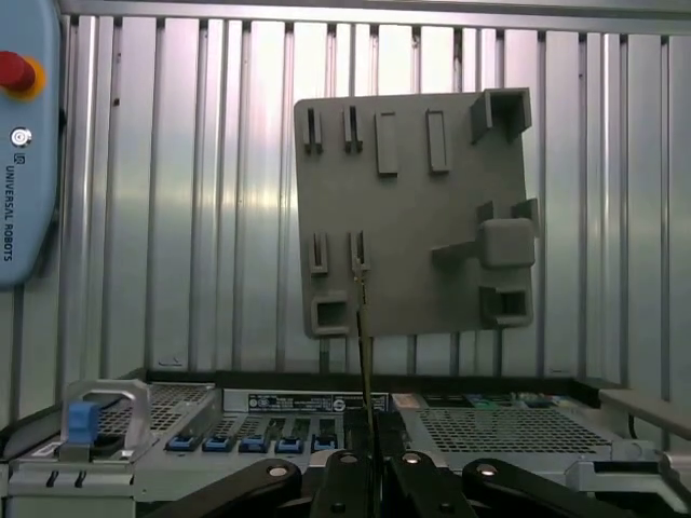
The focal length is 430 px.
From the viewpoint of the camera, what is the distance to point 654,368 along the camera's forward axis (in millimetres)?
391

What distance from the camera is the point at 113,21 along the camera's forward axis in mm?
393

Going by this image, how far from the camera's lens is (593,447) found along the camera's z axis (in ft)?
0.830

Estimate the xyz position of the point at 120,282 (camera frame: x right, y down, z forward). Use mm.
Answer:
(-202, 15, 384)

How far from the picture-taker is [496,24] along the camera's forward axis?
40.1 cm

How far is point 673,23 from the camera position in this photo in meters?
0.405

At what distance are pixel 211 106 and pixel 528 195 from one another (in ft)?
1.003

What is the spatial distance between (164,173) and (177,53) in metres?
0.113

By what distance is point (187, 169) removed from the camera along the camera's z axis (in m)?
0.389

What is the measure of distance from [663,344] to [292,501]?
423mm

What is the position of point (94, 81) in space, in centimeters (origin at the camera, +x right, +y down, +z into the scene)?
(-23.2, -17.1, 39.4)

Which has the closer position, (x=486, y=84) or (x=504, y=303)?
(x=504, y=303)

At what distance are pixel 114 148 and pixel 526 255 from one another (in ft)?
1.184

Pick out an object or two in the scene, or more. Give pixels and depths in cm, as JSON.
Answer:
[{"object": "blue-grey pendant", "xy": [27, 141], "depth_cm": 35.3}, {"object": "plate", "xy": [410, 216], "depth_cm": 38.4}]

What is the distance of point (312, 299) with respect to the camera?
34.4cm

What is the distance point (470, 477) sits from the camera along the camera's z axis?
10.6cm

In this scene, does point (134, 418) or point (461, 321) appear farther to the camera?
point (461, 321)

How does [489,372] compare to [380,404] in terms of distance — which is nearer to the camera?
[380,404]
